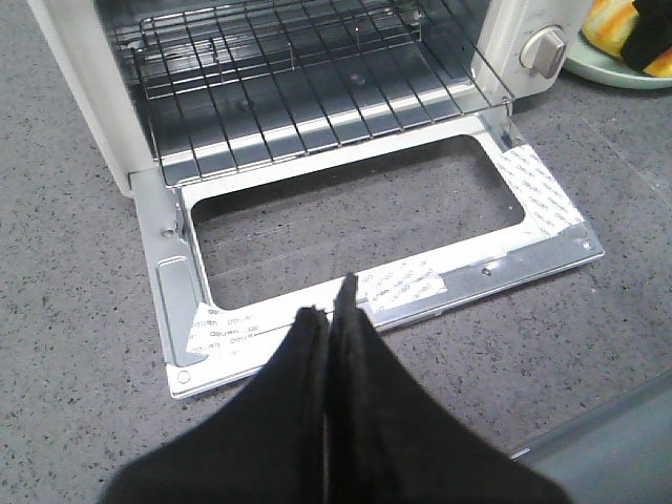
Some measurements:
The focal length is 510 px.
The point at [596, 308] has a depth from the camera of 0.355 meters.
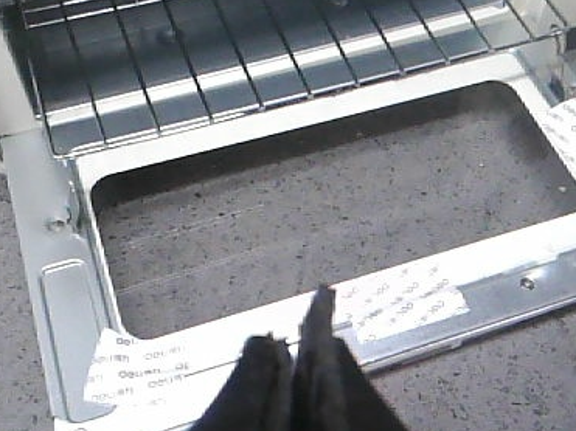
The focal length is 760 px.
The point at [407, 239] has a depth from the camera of 0.382 meters.
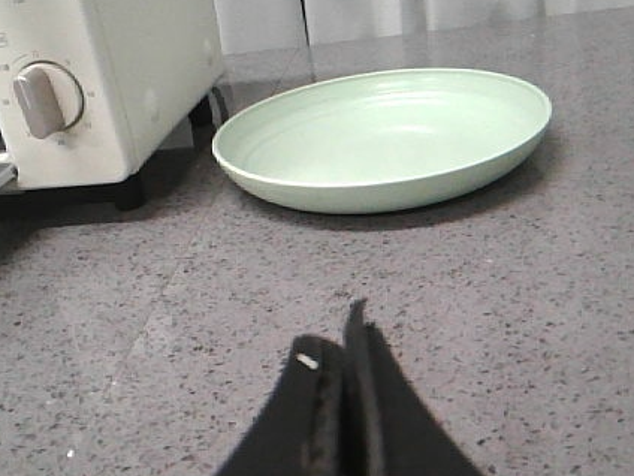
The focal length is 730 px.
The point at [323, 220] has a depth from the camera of 0.382 meters.
